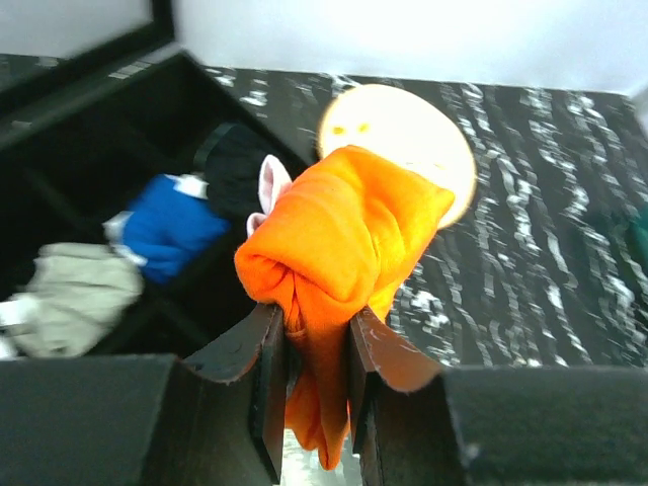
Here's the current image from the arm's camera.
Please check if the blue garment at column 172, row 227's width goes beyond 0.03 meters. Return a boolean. true
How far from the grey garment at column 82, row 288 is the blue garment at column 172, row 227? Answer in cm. about 7.9 centimeters
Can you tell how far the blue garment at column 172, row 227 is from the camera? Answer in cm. about 32.3 centimeters
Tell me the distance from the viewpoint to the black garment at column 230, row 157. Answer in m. about 0.362 meters
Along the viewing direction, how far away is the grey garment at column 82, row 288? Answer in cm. about 28.1 centimeters
